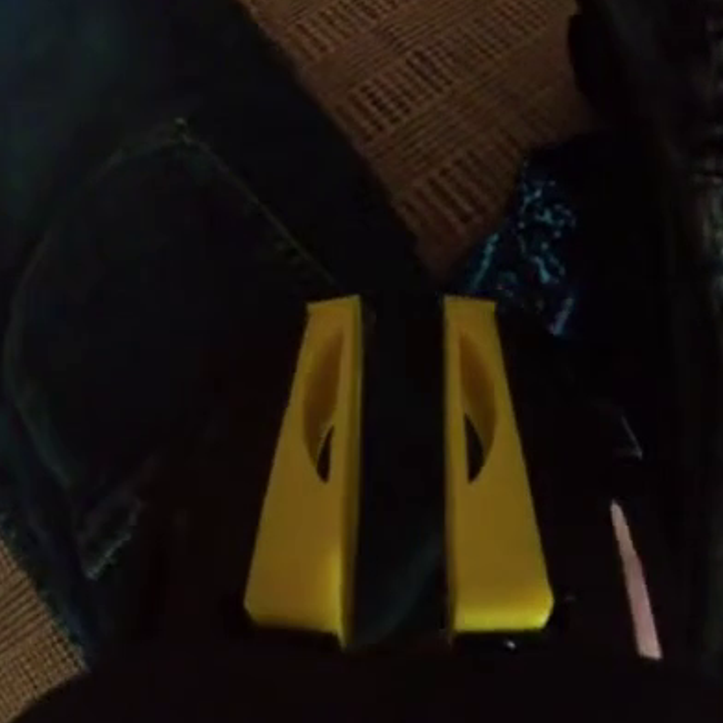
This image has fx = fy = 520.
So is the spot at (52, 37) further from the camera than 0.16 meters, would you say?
yes

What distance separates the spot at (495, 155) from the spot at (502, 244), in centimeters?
Close to 8 centimeters.

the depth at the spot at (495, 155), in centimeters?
The spot at (495, 155) sits about 25 centimeters away.

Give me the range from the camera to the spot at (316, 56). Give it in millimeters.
Approximately 279 millimeters.

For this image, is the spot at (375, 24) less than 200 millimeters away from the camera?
no

